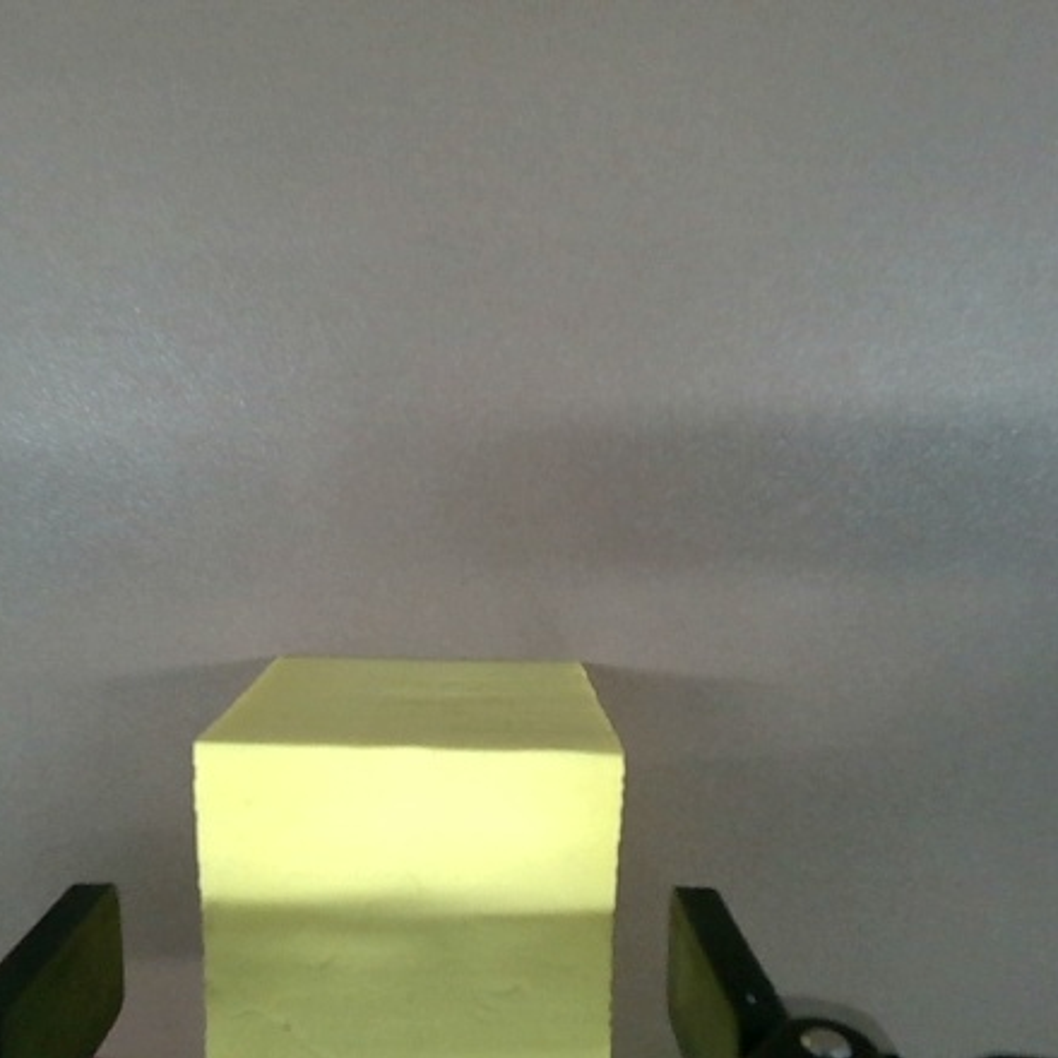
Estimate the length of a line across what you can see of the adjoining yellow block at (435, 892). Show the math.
True span ≈ 6.1 cm
Endpoints: (201, 886), (614, 898)
Apparent span = √((614 - 201)² + (898 - 886)²) = 413 px
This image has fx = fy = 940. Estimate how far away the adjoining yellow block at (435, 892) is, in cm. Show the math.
Depth = focal length · true span / apparent span = 940 · 6.1 / 413 = 13.9 cm
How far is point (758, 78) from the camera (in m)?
0.17
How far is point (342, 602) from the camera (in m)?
0.19
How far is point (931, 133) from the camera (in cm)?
17.6
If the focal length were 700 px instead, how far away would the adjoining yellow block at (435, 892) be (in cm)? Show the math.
Depth = focal length · true span / apparent span = 700 · 6.1 / 413 = 10.3 cm
